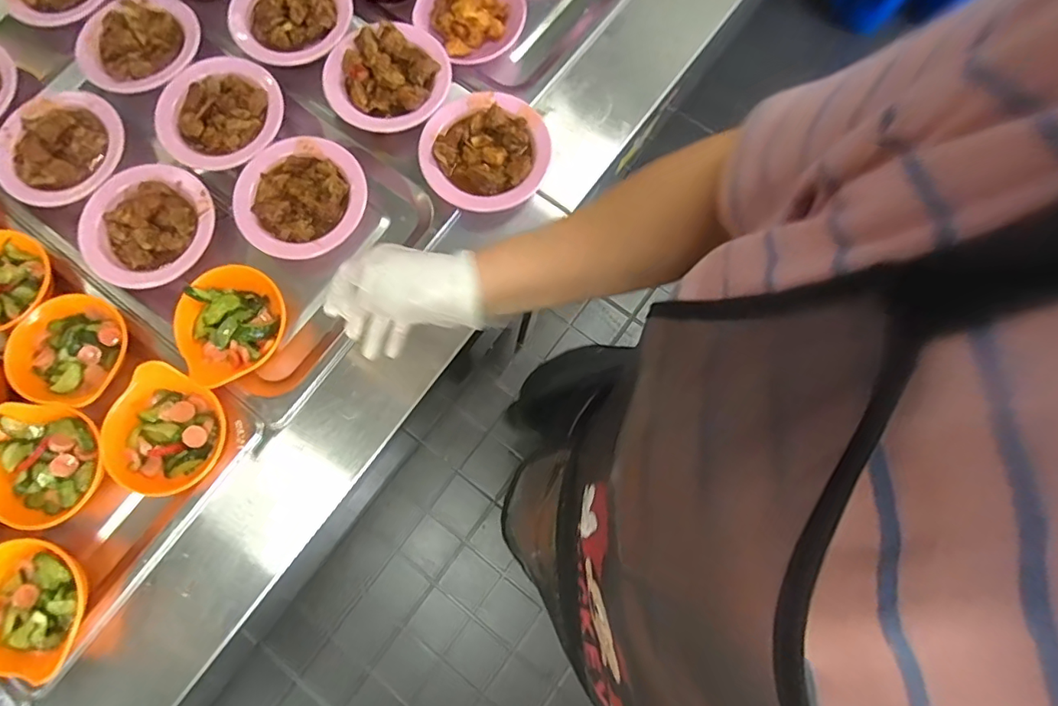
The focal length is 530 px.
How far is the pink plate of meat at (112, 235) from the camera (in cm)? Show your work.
Edge pixels: (78, 224), (215, 224)
True size: about 15.2 cm
Size in pixels = 215 - 78 = 137 px
Distance = focal length * true size / size in pixels = 530 * 15.2 / 137 = 58.8 cm
